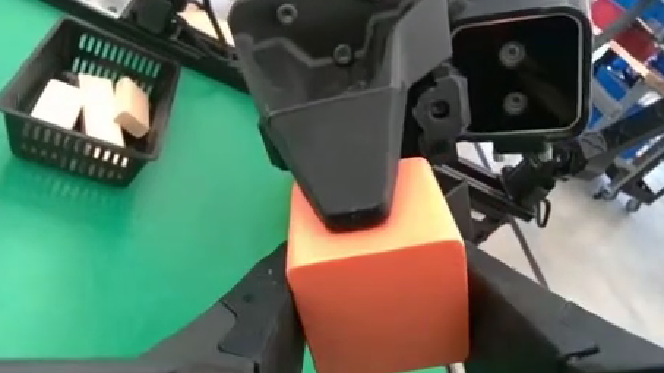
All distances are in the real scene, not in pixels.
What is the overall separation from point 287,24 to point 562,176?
0.710 m

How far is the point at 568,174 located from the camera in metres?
0.720

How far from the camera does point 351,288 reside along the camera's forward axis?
8.0cm

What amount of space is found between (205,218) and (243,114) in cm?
18.3

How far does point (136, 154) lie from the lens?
35.1cm

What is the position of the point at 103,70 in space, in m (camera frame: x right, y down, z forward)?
(-0.219, -0.110, 0.449)

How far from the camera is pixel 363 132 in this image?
0.089 meters

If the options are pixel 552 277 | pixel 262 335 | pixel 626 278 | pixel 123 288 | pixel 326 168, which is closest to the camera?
pixel 262 335

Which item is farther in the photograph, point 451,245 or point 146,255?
point 146,255

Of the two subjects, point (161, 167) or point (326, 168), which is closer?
point (326, 168)

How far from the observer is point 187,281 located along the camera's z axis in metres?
0.357

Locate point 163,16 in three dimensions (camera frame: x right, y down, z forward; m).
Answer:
(-0.198, -0.198, 0.549)

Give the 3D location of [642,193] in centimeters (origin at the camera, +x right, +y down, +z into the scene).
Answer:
(265.6, 6.3, 404.2)

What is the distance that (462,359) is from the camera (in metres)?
0.089

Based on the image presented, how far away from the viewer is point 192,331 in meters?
0.065

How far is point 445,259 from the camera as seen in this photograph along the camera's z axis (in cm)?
7.8

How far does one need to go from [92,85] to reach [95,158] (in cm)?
10.7

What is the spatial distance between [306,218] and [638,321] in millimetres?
3261

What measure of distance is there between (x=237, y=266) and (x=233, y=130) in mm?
186

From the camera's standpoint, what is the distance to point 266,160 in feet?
1.696

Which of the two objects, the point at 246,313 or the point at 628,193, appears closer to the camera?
the point at 246,313

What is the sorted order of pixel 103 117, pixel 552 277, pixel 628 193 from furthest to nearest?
1. pixel 628 193
2. pixel 552 277
3. pixel 103 117

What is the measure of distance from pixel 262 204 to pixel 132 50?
191 millimetres
